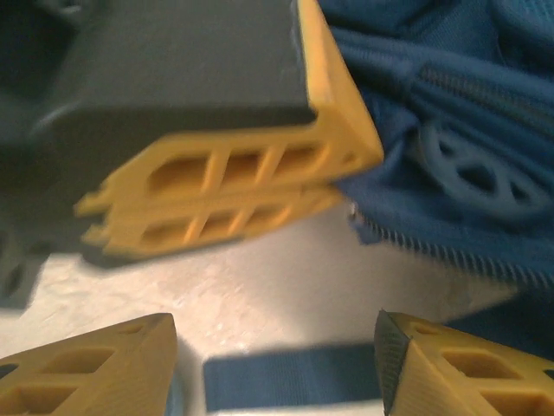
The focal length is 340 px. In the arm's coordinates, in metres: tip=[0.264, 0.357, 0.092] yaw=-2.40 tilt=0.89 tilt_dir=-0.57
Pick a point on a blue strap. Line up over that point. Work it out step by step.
Blue strap: pixel (293, 377)
Going straight down, the gripper lands at: (328, 334)
Error right in the picture ≈ -0.018 m
Error up in the picture ≈ -0.019 m
Picture right, in the arm's axes = (cos(yaw), sin(yaw)) = (cos(-2.40), sin(-2.40)) = (-0.737, -0.675)
Picture up, in the arm's axes = (-sin(yaw), cos(yaw)) = (0.675, -0.737)
Move = error right × picture right + error up × picture up = -0.018 × (-0.737, -0.675) + (-0.019) × (0.675, -0.737) = (0.000, 0.026) m
New position = tip + move = (0.264, 0.357) + (0.000, 0.026) = (0.264, 0.383) m
Length of the move = √(0.000² + 0.026²) = 0.026 m
Lined up before moving (within 0.02 m)? 0.026 ≥ 0.02, so no
